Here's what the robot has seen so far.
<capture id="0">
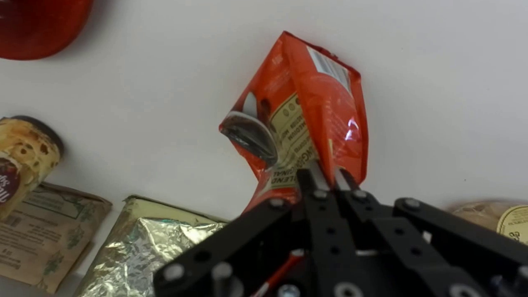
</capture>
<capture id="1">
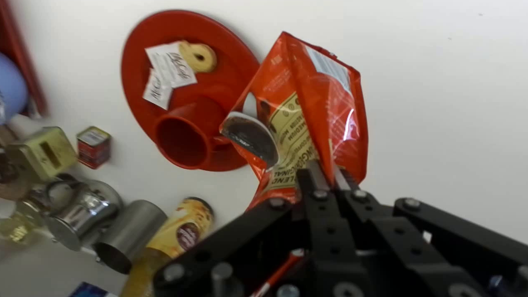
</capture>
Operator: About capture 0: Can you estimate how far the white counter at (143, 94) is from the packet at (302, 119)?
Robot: Somewhere around 183 millimetres.
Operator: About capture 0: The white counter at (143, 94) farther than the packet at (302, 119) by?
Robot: 120 millimetres.
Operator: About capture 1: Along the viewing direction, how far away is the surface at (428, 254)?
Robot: Estimated at 87 millimetres.
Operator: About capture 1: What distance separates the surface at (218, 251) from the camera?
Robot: Looks like 93 millimetres.
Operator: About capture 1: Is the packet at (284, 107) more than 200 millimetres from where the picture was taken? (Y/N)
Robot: N
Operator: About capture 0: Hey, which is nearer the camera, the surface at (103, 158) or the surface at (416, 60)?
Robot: Closer: the surface at (416, 60)
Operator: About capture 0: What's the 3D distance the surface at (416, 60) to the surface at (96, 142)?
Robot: 337 millimetres or so.
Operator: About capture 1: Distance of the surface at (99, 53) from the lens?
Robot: The depth is 508 millimetres.
